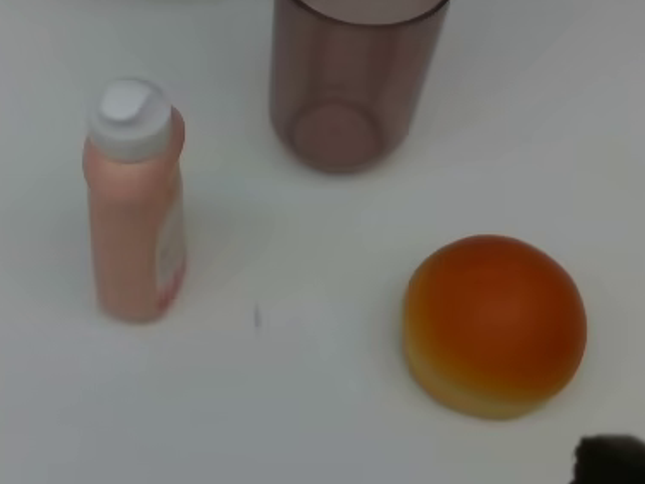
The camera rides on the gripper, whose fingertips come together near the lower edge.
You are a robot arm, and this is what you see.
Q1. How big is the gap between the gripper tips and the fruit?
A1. Roughly 10.3 in

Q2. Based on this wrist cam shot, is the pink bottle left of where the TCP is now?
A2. Yes

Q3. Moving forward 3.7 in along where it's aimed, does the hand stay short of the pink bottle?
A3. Yes

